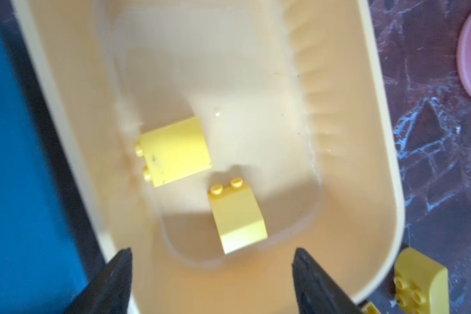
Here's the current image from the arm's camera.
**Question:** Asked to hand over the right-hand one of the two as seen in the picture, which would you give, the yellow lego seen at <420, 275> or the small yellow brick seen at <173, 150>?
[1] the yellow lego
[2] the small yellow brick
**Answer:** [1] the yellow lego

**Question:** Splitting the picture with one vertical line so the yellow lego seen at <420, 275> and the small yellow brick seen at <173, 150> land on different sides, which side gets the small yellow brick seen at <173, 150>: left or right?
[1] right
[2] left
**Answer:** [2] left

**Question:** Which side of the photo, top or bottom, should a crop start from so that the small yellow brick seen at <173, 150> disappears before the yellow lego seen at <420, 275>?
[1] top
[2] bottom
**Answer:** [1] top

